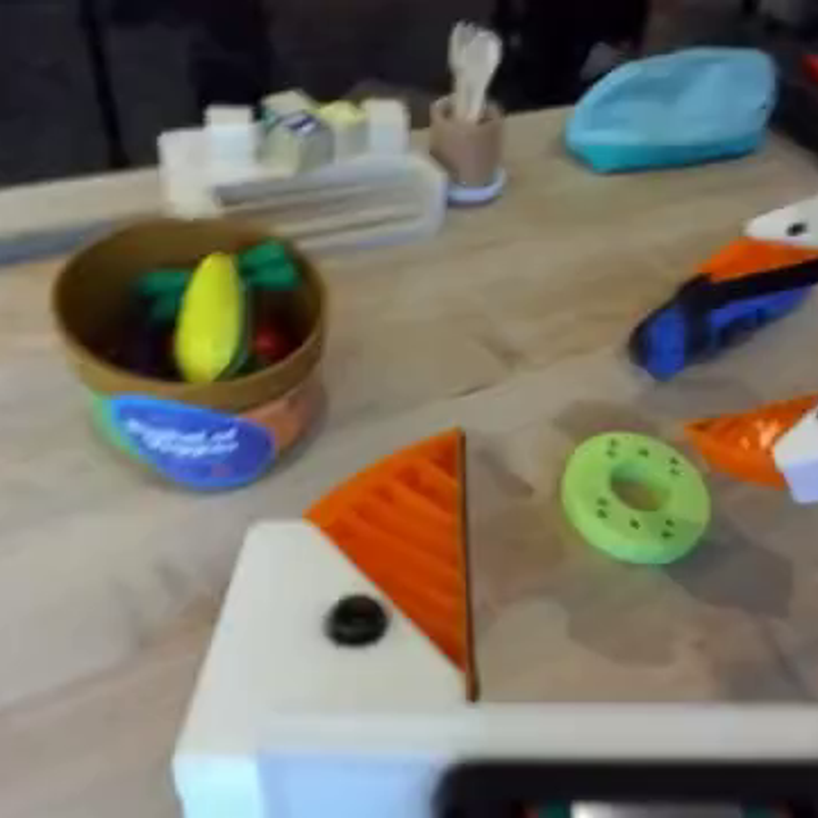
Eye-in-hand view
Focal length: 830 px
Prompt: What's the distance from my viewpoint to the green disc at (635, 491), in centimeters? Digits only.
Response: 51

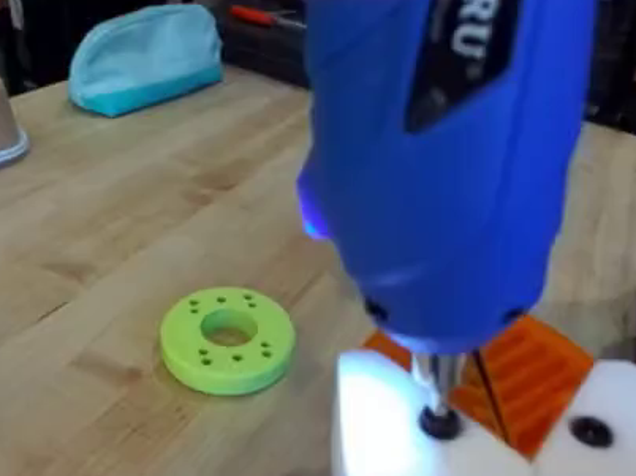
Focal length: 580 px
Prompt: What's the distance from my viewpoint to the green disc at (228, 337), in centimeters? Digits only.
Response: 40

